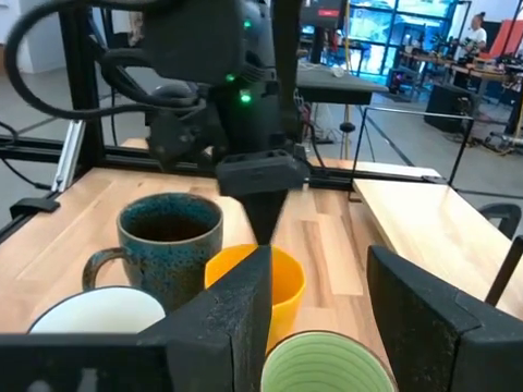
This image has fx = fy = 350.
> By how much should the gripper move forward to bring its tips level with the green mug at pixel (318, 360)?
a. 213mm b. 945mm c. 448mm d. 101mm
d
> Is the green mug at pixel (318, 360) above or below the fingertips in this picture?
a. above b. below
b
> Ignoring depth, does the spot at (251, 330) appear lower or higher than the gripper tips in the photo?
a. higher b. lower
b
